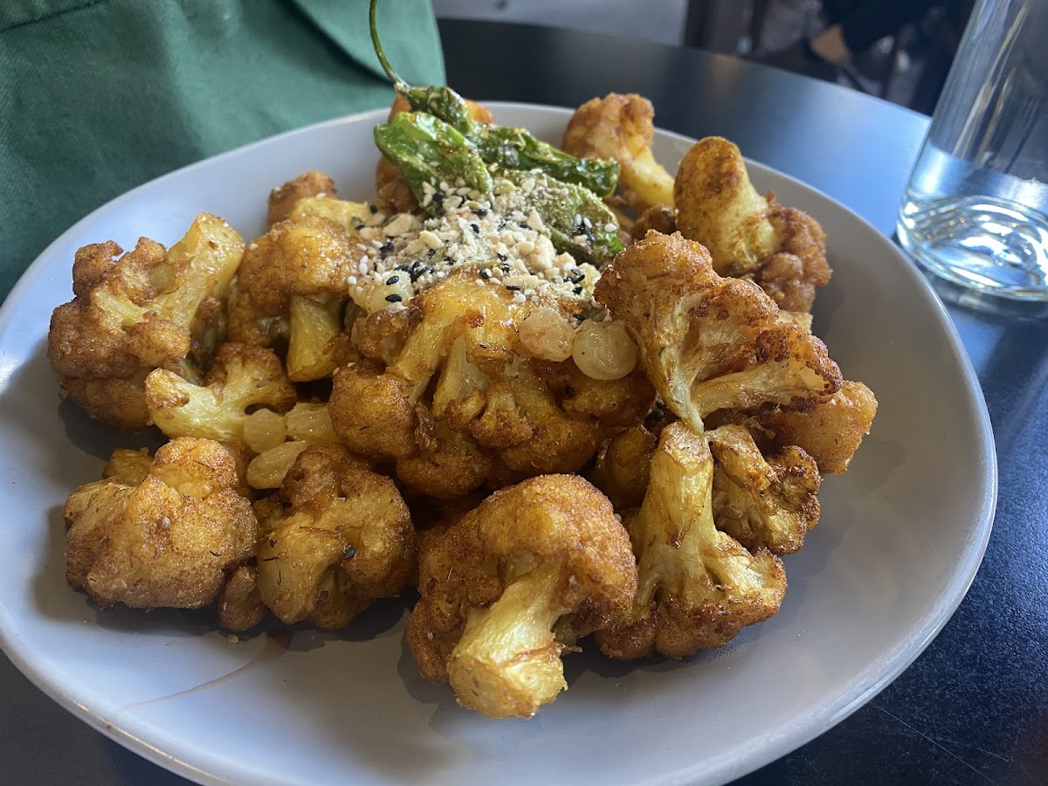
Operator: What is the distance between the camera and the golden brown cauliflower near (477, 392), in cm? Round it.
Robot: The distance between the camera and the golden brown cauliflower near (477, 392) comes out to 27 centimeters.
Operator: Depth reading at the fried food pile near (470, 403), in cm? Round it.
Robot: Relative to the camera, the fried food pile near (470, 403) sits at a depth of 27 centimeters.
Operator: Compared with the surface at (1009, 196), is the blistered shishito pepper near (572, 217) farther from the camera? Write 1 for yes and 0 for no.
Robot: 0
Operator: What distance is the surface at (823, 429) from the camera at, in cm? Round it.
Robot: The distance between the lens and the surface at (823, 429) is 27 centimeters.
